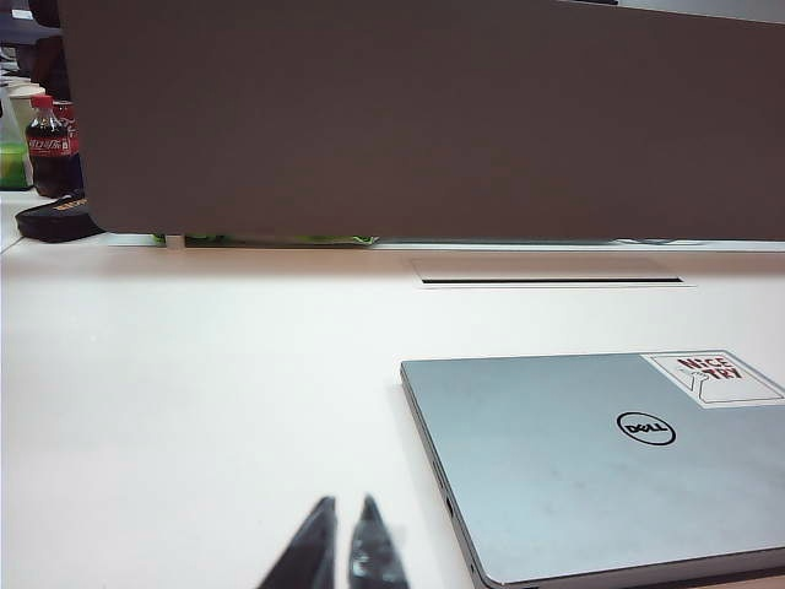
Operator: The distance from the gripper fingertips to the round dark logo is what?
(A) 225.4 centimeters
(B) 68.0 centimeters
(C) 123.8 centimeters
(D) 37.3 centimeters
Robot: (D)
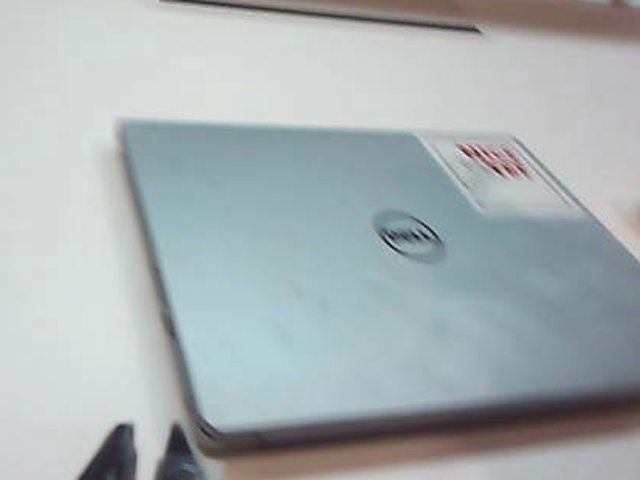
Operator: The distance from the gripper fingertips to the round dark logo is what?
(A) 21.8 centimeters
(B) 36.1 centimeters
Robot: (B)
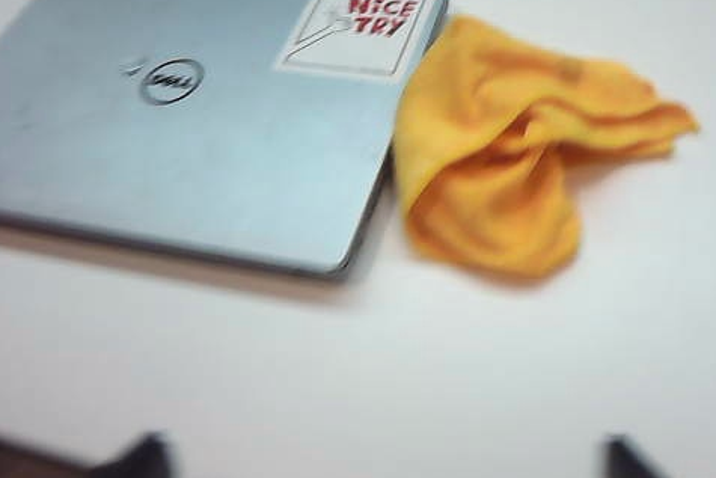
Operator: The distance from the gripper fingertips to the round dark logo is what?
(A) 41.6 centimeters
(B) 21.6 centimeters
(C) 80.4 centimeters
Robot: (A)
